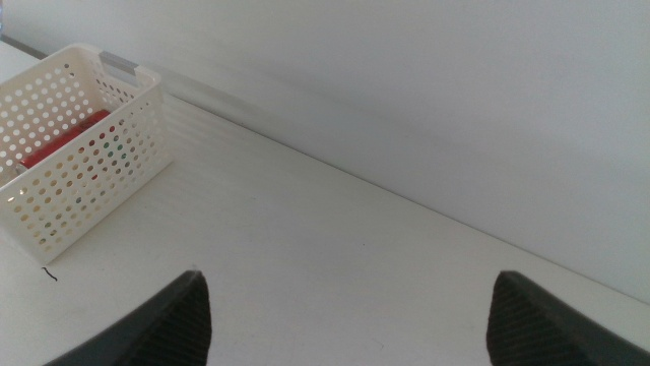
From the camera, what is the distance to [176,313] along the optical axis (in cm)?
9.5

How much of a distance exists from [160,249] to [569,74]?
507 mm

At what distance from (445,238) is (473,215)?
0.05 metres

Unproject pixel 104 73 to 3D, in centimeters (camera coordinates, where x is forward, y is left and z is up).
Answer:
(67.3, 32.2, 15.8)

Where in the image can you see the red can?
(61, 137)

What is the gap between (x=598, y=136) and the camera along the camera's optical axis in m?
0.44

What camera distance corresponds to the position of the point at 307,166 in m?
0.70

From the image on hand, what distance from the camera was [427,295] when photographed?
562 mm

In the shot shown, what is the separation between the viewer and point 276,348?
0.52 m

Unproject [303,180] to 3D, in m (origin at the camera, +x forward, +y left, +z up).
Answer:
(0.683, 0.033, 0.003)

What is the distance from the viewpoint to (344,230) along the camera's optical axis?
2.056 ft

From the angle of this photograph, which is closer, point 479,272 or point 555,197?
point 555,197

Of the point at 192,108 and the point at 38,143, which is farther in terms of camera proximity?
the point at 192,108

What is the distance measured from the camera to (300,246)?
0.61 m

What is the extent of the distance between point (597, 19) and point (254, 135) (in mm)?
503

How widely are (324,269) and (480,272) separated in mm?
198

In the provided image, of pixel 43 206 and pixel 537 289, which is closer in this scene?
pixel 537 289

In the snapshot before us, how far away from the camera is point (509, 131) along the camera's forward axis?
49.7cm
